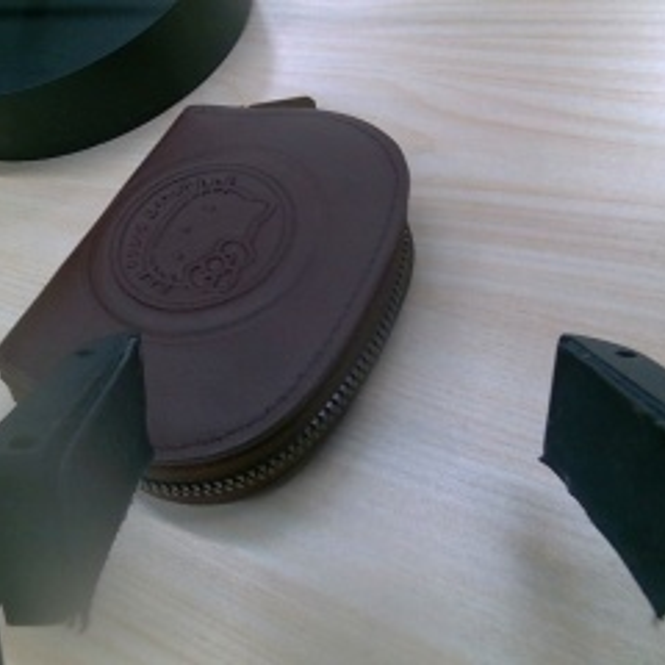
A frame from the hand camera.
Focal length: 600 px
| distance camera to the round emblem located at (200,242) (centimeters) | 15 |
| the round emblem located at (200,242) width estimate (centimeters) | 5 |
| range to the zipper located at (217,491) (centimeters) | 13 |
